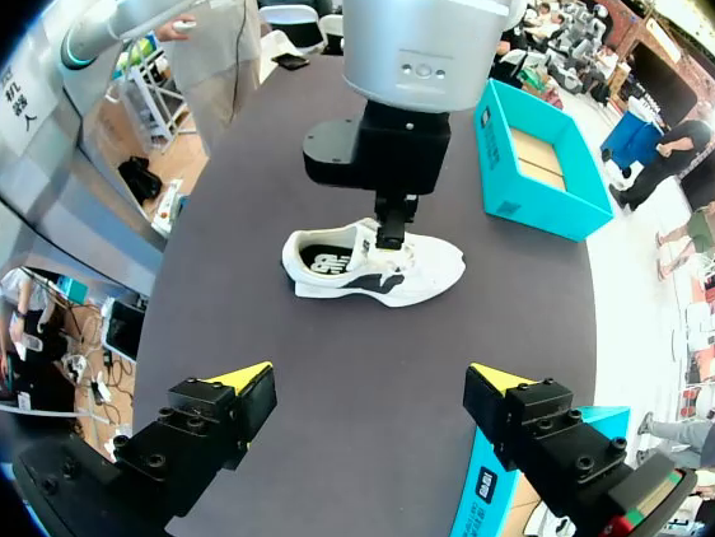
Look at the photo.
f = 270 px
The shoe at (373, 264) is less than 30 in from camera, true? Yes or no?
Yes

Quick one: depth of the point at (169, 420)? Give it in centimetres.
6 cm

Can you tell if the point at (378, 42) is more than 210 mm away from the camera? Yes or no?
No

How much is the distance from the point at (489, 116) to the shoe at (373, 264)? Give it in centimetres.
49 cm

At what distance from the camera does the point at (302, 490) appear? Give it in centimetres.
32 cm

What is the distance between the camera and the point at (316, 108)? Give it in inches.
24 in

